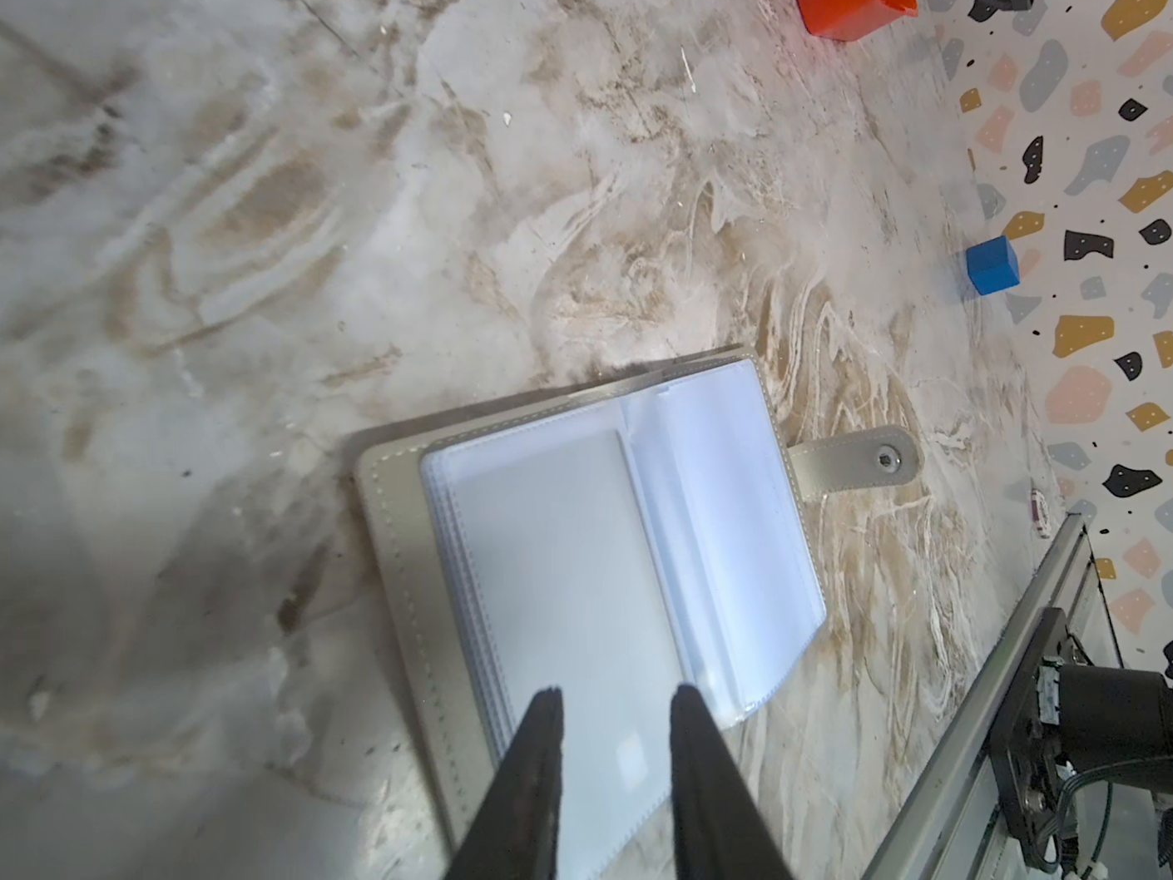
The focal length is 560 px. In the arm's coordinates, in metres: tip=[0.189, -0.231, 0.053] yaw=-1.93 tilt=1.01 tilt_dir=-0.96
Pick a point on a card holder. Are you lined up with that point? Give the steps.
Card holder: at (606, 556)
Where the gripper would land, going straight down: (480, 701)
Error right in the image ≈ 0.031 m
Error up in the image ≈ 0.030 m
Image right, in the arm's axes = (cos(yaw), sin(yaw)) = (cos(-1.93), sin(-1.93)) = (-0.352, -0.936)
Image up, in the arm's axes = (-sin(yaw), cos(yaw)) = (0.936, -0.352)
Move = error right × image right + error up × image up = 0.031 × (-0.352, -0.936) + 0.030 × (0.936, -0.352) = (0.017, -0.040) m
Goal = tip + move = (0.189, -0.231) + (0.017, -0.040) = (0.206, -0.271) m
Distance to move = √(0.017² + (-0.040)²) = 0.043 m
Lined up (within 0.02 m)? 0.043 ≥ 0.02, so no
